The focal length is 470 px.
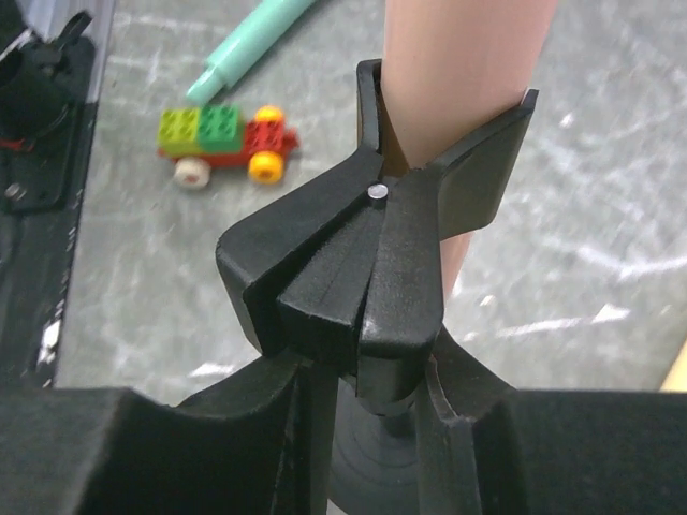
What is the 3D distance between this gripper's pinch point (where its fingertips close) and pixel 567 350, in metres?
0.234

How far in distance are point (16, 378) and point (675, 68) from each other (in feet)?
2.018

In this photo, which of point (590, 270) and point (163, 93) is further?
point (163, 93)

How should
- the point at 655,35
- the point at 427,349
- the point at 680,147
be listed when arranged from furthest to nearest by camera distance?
the point at 655,35 > the point at 680,147 > the point at 427,349

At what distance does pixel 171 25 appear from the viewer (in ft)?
1.665

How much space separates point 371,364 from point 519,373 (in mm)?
282

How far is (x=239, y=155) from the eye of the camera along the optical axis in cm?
39.9

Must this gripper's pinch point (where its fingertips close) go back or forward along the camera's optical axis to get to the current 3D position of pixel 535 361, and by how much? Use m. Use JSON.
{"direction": "forward", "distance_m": 0.173}

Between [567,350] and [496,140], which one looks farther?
[567,350]

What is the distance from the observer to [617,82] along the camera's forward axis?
1.320 feet

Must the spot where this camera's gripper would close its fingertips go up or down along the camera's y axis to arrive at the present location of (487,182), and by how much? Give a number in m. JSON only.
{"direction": "up", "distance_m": 0.036}

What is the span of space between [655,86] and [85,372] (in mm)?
538

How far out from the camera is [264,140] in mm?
396

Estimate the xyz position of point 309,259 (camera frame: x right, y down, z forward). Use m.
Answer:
(-0.006, 0.000, 0.084)

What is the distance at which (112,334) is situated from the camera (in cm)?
38.0

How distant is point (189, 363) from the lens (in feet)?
1.185

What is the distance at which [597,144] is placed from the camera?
381 mm

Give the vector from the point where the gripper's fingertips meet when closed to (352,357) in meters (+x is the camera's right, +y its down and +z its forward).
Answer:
(-0.009, 0.001, -0.058)

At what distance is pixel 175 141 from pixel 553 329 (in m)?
0.327

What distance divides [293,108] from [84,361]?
272 mm

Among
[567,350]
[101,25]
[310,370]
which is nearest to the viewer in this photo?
[310,370]

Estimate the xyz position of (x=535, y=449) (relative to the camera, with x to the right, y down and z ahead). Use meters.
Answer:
(0.013, 0.013, 0.030)

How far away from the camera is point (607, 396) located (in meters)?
0.032

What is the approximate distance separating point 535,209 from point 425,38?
317 mm

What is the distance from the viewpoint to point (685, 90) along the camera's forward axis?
38.9 centimetres

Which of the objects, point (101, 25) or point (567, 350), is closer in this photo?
point (567, 350)

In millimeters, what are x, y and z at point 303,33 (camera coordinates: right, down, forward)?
(-40, -227, 477)
